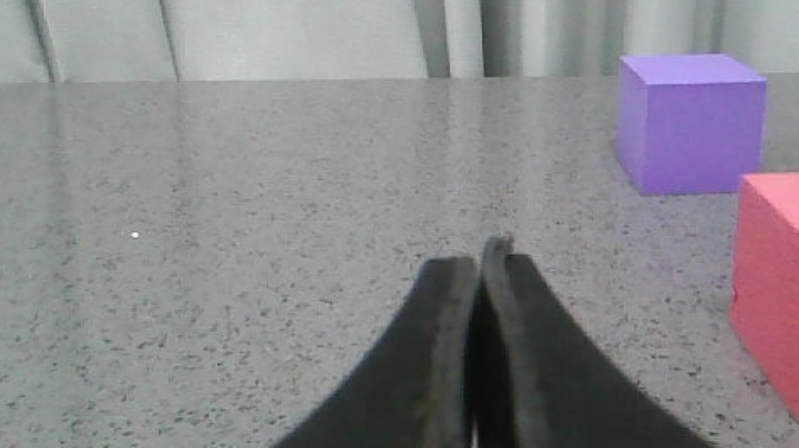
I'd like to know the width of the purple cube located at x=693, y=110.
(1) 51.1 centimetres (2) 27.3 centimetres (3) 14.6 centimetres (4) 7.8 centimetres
4
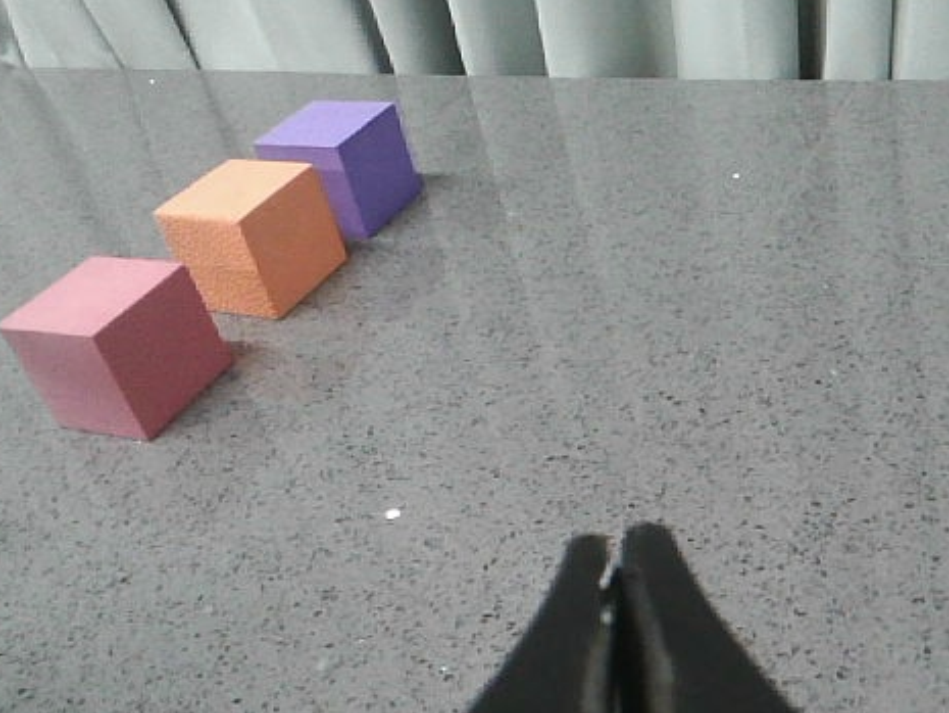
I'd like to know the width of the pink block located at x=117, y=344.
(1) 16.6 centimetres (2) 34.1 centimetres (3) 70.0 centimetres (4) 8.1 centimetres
4
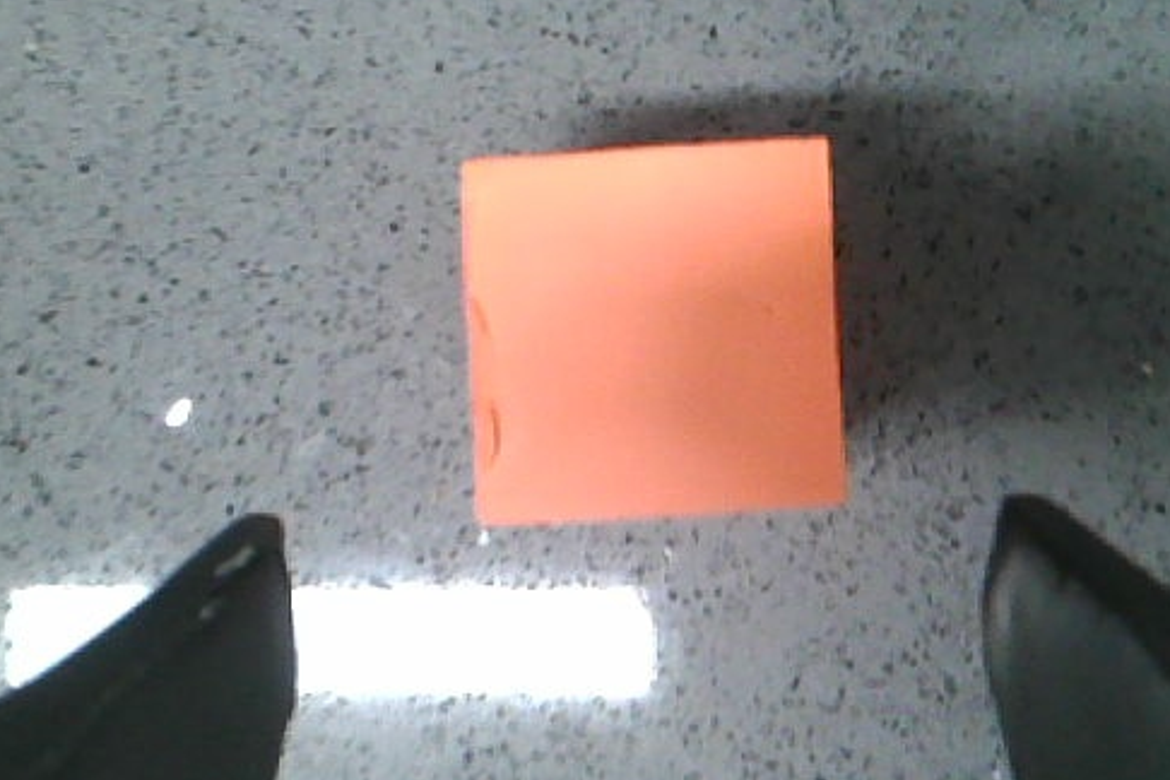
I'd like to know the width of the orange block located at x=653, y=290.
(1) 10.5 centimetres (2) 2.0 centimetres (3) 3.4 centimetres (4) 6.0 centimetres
4
